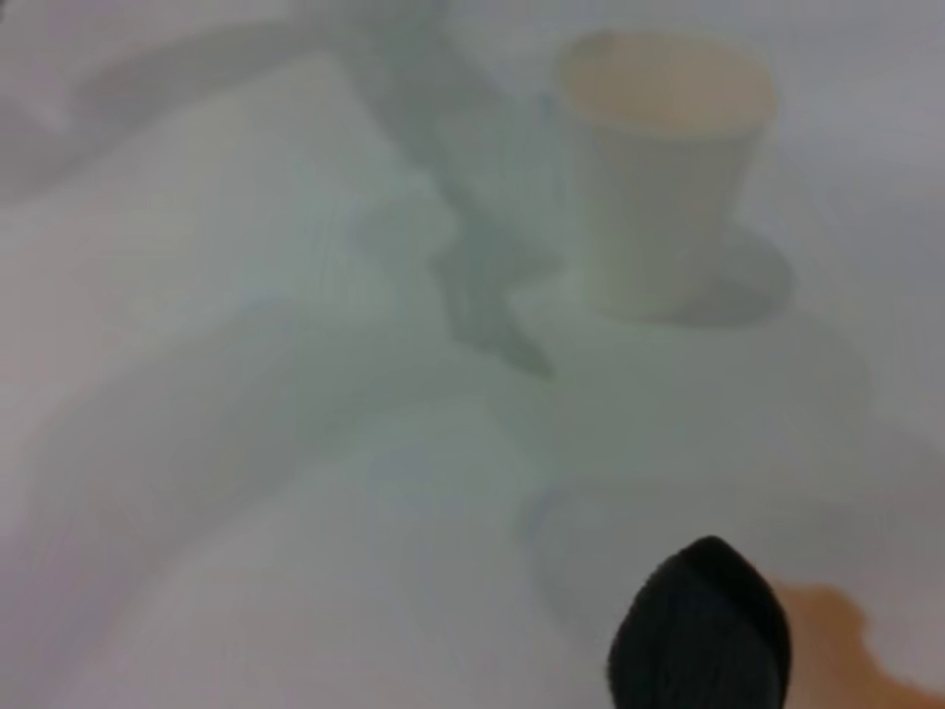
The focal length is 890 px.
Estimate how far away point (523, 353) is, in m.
0.324
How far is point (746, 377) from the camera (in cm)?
31.7
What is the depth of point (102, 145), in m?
0.413
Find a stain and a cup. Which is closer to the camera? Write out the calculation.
Stain: pixel (834, 637), depth ≈ 24.7 cm
Cup: pixel (665, 169), depth ≈ 28.6 cm
Depths: 24.7 < 28.6
Closer to the camera: stain
